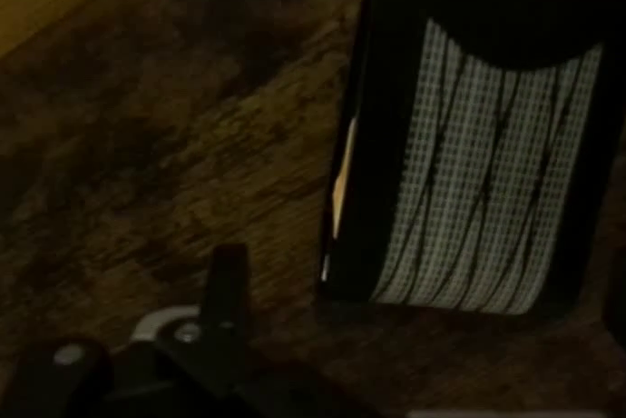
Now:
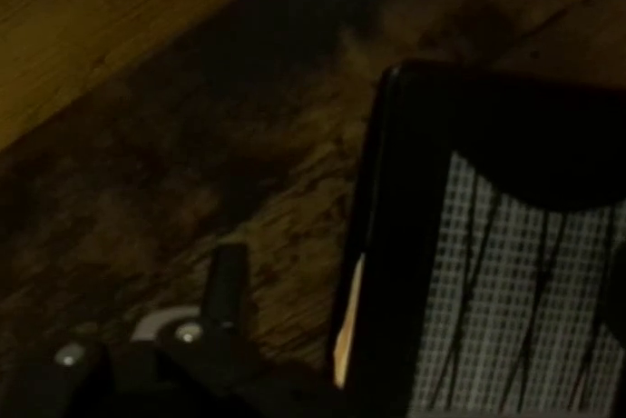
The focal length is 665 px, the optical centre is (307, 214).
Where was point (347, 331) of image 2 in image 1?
[342, 177]
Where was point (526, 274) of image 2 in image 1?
[487, 122]
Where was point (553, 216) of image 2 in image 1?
[509, 74]
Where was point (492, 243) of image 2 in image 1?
[459, 96]
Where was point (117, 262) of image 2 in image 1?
[155, 116]
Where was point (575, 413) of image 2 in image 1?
[522, 251]
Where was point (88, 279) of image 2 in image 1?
[131, 130]
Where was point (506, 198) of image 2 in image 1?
[472, 58]
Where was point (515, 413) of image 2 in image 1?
[476, 244]
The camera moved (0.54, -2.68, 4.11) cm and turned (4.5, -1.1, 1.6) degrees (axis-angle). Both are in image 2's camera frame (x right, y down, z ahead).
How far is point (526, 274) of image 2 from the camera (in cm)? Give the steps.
Match in image 1: (487, 122)
Lens distortion: small
Without the rotation = (487, 122) rotated by (-4.5, 1.1, -1.6) degrees = (497, 169)
Disparity in y = 169 - 274 = -105 px
Pixels from centre = 169 - 214 = -45 px
Depth = (focal length × move down - pixels from centre × move ahead) / disparity = (665 × (-2.68) - (-45) × 4.11) / (-105) = (-1782.2 - (-184.95)) / (-105) = -1597.25 / (-105) = 15.2 cm
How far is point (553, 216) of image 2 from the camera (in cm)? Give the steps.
Match in image 1: (509, 74)
Lens distortion: small
Without the rotation = (509, 74) rotated by (-4.5, 1.1, -1.6) degrees = (517, 121)
Disparity in y = 121 - 216 = -95 px
Pixels from centre = 121 - 214 = -93 px
Depth = (focal length × move down - pixels from centre × move ahead) / disparity = (665 × (-2.68) - (-93) × 4.11) / (-95) = (-1782.2 - (-382.23)) / (-95) = -1399.97 / (-95) = 14.7 cm
